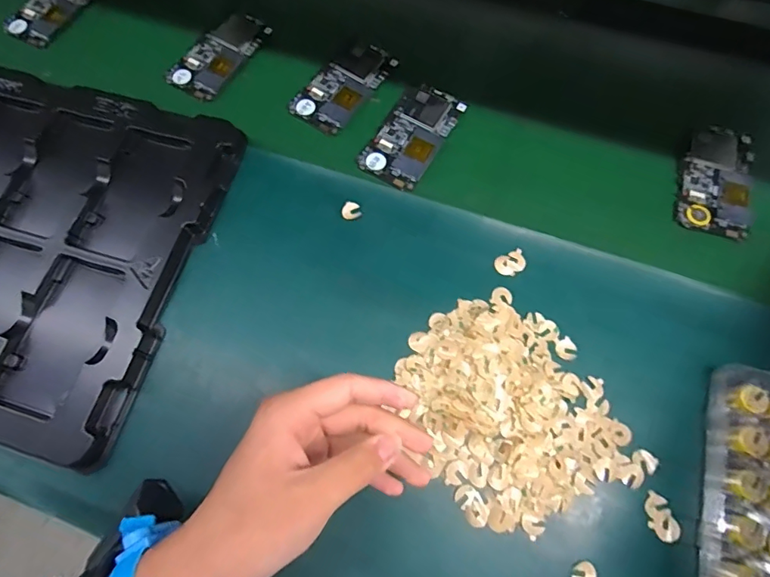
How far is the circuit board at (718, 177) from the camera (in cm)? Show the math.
Opposite edges: (713, 126), (713, 234)
Real span ≈ 10.5 cm
Span in pixels = 234 - 126 = 108 px
Focal length ≈ 490 px
Depth = focal length * real span / span in pixels = 490 * 10.5 / 108 = 47.6 cm
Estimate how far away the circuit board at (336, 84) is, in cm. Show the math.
Opposite edges: (377, 47), (309, 124)
Real span ≈ 11.2 cm
Span in pixels = sqrt((377 - 309)^2 + (124 - 47)^2) = 103 px
Depth = focal length * real span / span in pixels = 490 * 11.2 / 103 = 53.3 cm
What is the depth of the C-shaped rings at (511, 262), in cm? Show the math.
Opposite edges: (495, 270), (525, 258)
Real span ≈ 2.9 cm
Span in pixels = sqrt((525 - 495)^2 + (270 - 258)^2) = 32 px
Depth = focal length * real span / span in pixels = 490 * 2.9 / 32 = 44.4 cm
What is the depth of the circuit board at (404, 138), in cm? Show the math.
Opposite edges: (440, 90), (381, 179)
Real span ≈ 10.9 cm
Span in pixels = sqrt((440 - 381)^2 + (179 - 90)^2) = 107 px
Depth = focal length * real span / span in pixels = 490 * 10.9 / 107 = 49.9 cm
